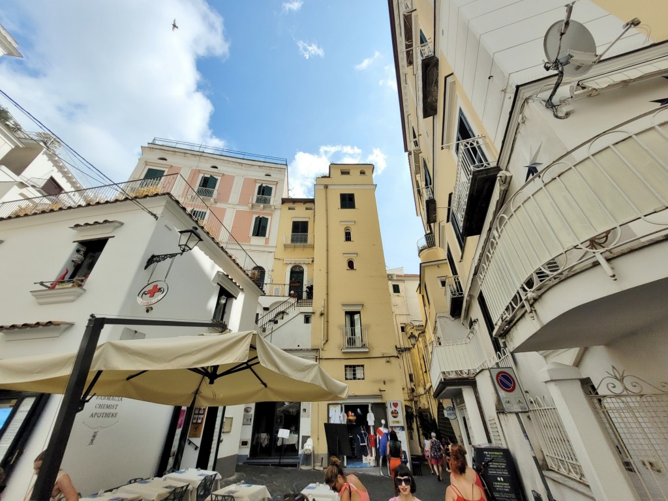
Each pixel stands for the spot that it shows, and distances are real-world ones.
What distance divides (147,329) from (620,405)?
8936 mm

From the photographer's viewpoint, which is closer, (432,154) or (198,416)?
(198,416)

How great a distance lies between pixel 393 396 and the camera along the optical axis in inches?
527

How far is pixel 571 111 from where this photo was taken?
12.3ft

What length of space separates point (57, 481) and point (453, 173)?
10470mm

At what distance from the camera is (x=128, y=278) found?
661 cm

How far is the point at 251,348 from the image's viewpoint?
163 inches

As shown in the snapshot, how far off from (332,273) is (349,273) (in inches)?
42.9

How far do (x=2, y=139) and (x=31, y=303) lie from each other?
48.0 feet

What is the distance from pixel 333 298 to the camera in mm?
16500

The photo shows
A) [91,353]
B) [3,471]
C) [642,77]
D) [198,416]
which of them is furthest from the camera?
[198,416]

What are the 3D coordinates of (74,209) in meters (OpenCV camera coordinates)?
(-8.01, -1.28, 8.38)

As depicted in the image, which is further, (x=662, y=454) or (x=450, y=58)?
(x=450, y=58)

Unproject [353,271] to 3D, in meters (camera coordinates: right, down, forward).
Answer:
(1.24, 1.36, 17.50)

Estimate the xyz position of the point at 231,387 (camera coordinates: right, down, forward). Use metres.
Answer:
(-2.15, 2.87, 5.71)

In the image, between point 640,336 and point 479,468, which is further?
point 479,468

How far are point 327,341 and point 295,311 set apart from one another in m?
2.62

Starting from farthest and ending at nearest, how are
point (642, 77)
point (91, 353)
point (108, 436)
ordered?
point (108, 436), point (642, 77), point (91, 353)

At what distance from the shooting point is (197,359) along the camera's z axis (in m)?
3.07

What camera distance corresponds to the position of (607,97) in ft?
12.3

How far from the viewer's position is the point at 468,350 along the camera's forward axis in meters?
9.55

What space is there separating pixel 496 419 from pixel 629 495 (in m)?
5.37

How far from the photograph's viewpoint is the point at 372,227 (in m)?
19.4
